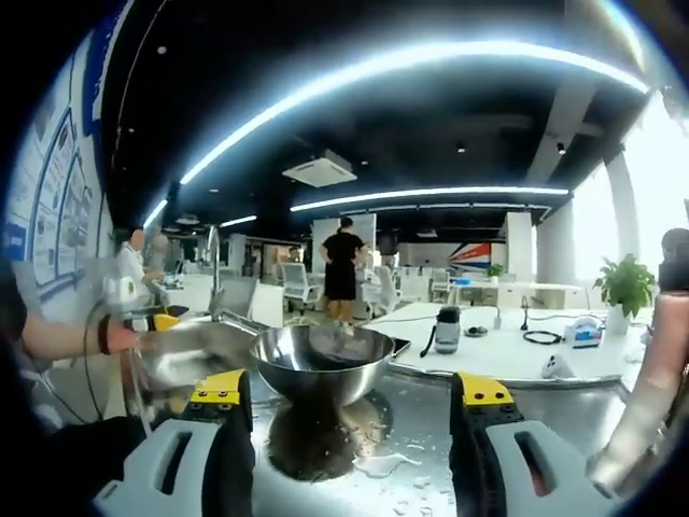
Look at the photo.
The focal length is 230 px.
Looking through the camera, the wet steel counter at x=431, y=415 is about 0.25 m away.
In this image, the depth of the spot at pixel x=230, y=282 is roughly 1.17 m.
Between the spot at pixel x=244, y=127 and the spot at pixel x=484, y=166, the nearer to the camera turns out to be the spot at pixel x=244, y=127.
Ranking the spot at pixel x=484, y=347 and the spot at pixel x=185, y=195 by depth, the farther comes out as the spot at pixel x=185, y=195.
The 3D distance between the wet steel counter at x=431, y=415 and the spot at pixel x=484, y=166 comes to 3.71 m.
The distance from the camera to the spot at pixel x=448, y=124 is 2.16 m.
